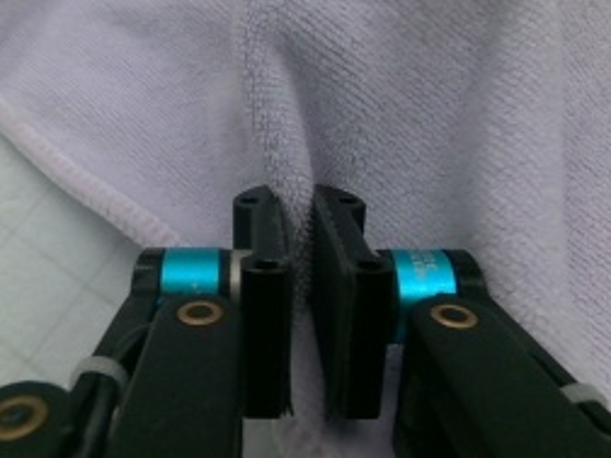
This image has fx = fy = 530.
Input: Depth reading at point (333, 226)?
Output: Around 90mm.
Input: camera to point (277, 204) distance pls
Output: Around 97mm.
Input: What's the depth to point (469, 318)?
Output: Around 76mm.
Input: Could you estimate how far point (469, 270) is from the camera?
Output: Around 87mm.
